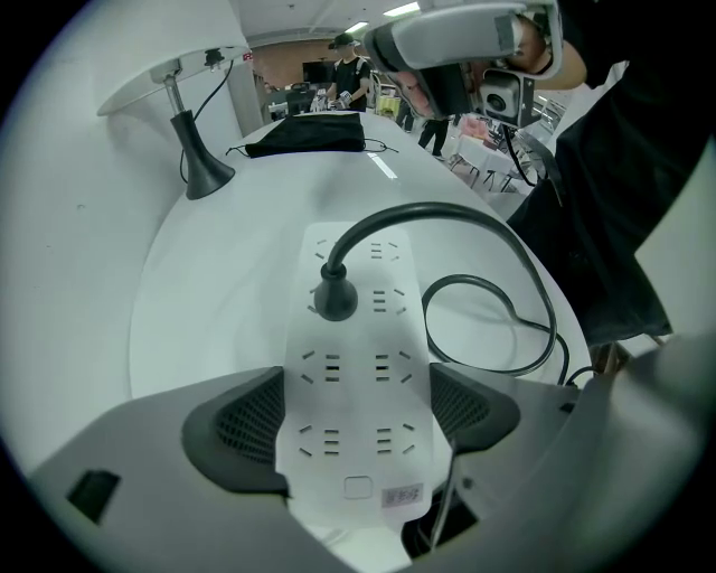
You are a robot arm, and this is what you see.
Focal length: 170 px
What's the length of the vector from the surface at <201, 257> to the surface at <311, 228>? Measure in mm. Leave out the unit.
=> 135
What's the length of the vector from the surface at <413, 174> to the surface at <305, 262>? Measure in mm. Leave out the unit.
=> 258
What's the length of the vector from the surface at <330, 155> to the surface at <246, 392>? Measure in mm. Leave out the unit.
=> 358
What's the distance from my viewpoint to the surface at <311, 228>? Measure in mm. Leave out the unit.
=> 137
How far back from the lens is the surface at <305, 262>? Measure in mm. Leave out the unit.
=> 121
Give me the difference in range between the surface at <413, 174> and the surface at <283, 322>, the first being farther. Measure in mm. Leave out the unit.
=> 126
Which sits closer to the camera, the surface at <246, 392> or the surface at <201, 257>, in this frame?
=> surface at <246, 392>
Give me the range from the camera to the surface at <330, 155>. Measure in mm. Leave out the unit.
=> 264
